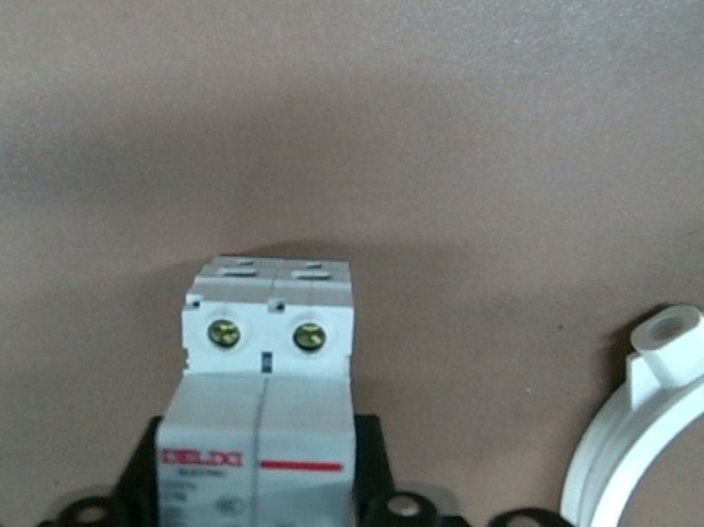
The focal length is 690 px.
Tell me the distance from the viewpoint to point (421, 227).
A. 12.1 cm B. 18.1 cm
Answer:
B
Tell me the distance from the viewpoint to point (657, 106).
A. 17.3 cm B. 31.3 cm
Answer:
A
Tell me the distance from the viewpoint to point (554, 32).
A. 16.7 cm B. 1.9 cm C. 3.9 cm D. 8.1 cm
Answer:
A
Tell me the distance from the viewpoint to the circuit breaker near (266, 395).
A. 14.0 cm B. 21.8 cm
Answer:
A
